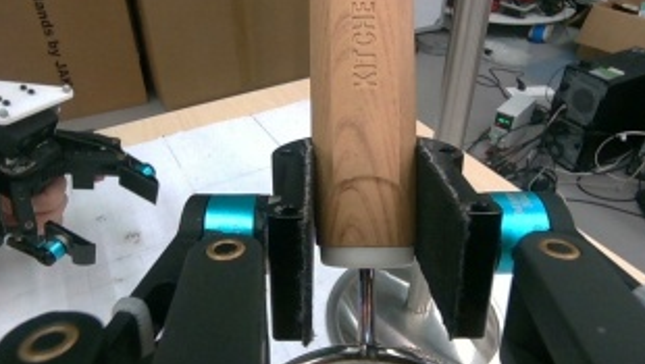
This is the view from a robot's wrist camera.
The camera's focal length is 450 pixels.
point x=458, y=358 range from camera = 1 foot.
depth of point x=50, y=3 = 5 feet.
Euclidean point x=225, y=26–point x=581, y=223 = 5 feet.
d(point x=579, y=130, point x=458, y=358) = 5 feet.
